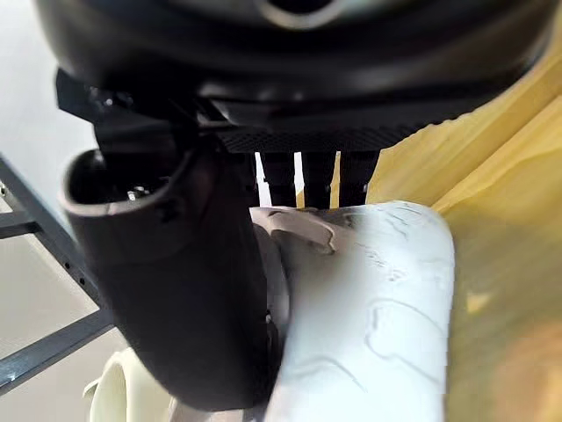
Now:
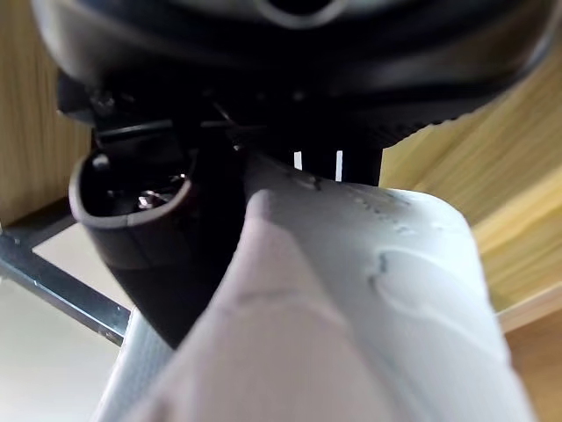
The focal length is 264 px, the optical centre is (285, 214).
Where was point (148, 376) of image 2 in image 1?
out of view
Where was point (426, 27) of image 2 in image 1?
on the gripper
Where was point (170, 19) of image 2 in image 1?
on the gripper
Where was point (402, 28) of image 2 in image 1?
on the gripper
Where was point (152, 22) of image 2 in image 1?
on the gripper
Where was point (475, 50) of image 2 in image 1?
on the gripper
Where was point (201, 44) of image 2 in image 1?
on the gripper
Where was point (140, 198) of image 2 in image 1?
moved
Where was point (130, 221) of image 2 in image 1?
moved
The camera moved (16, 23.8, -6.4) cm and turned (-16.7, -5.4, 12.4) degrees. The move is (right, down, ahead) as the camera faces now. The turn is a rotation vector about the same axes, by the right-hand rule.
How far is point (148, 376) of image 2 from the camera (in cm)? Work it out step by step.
In image 1: out of view, so can't triangulate
Depth by eye: about 6.6 cm
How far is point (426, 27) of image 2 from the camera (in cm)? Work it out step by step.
In image 1: it moves with the camera, so can't triangulate
Depth by eye: about 4.0 cm
